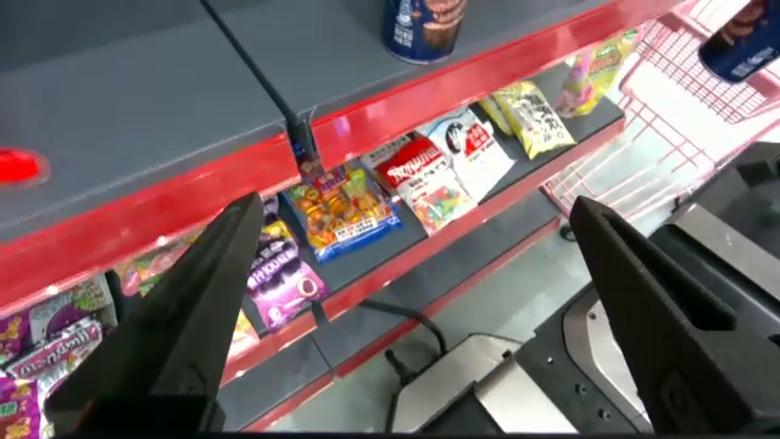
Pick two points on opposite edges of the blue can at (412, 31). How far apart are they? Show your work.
Actual size ≈ 6.0 cm
Edge pixels: (383, 31), (457, 31)
Size in the image = 457 - 383 = 74 px
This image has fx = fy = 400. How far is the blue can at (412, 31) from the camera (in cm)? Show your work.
Depth = focal length × actual size / size in the image = 400 × 6.0 / 74 = 32.4 cm
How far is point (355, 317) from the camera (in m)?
1.058
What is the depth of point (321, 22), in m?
0.348
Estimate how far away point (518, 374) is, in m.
0.332
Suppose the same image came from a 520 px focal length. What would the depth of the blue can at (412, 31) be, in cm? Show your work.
Depth = focal length × actual size / size in the image = 520 × 6.0 / 74 = 42.2 cm
